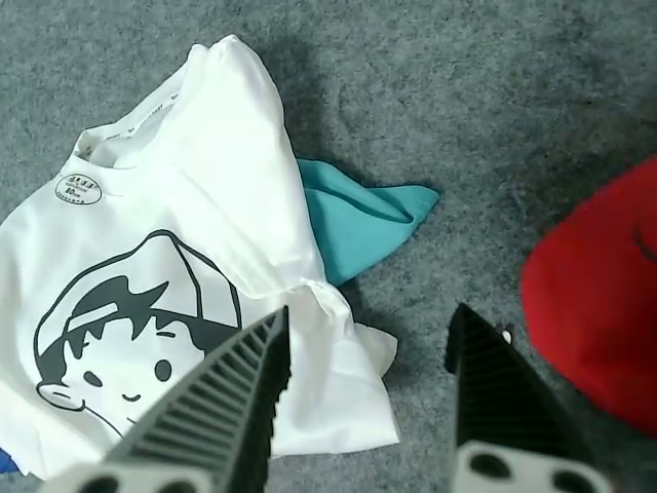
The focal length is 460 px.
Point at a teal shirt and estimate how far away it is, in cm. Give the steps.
Position in the image: (359, 220)
Edges: (342, 283), (366, 186)
Size in pixels = sqrt((366 - 342)^2 + (283 - 186)^2) = 100 px
True size: about 5.9 cm
Depth = focal length * true size / size in pixels = 460 * 5.9 / 100 = 27.1 cm
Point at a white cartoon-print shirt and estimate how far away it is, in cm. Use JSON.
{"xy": [155, 258], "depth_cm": 26.5}
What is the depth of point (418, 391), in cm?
26.9
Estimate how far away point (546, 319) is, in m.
0.243
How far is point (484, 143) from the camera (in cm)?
26.9
